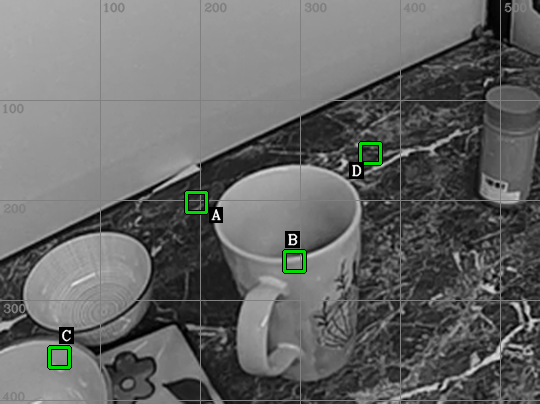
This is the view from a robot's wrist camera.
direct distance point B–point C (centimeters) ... 19
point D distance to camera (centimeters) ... 65
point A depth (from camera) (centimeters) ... 62
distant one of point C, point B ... point C
